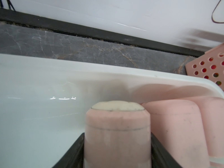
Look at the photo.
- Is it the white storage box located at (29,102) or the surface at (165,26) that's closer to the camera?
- The white storage box located at (29,102)
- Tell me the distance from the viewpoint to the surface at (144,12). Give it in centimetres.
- About 18 centimeters
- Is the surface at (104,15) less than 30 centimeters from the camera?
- Yes
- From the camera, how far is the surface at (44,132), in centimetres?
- About 12 centimeters
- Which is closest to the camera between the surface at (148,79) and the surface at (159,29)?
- The surface at (148,79)
